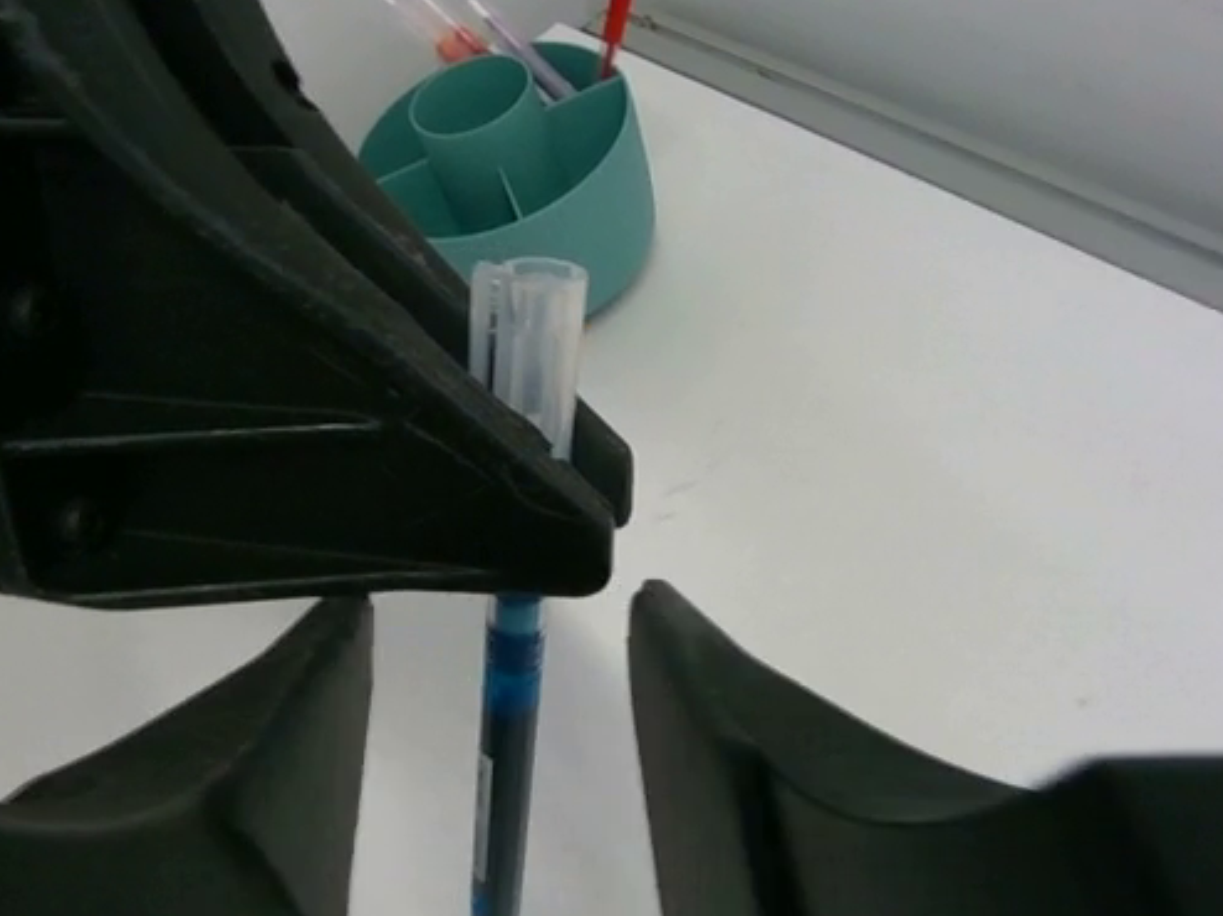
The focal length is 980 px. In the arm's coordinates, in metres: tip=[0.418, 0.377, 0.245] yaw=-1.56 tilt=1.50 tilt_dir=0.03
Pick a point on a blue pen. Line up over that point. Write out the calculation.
Blue pen: pixel (528, 300)
Going straight down, the gripper lands at: (501, 607)
Offset right in the picture ≈ 0.016 m
Offset up in the picture ≈ 0.023 m
Picture right, in the arm's axes = (cos(yaw), sin(yaw)) = (cos(-1.56), sin(-1.56)) = (0.011, -1.000)
Picture up, in the arm's axes = (-sin(yaw), cos(yaw)) = (1.000, 0.011)
Move = offset right * picture right + offset up * picture up = 0.016 * (0.011, -1.000) + 0.023 * (1.000, 0.011) = (0.023, -0.016) m
Goal = tip + move = (0.418, 0.377) + (0.023, -0.016) = (0.441, 0.361) m
Length of the move = sqrt(0.023^2 + (-0.016)^2) = 0.028 m
Lined up before moving (within 0.02 m)? 0.028 >= 0.02, so no
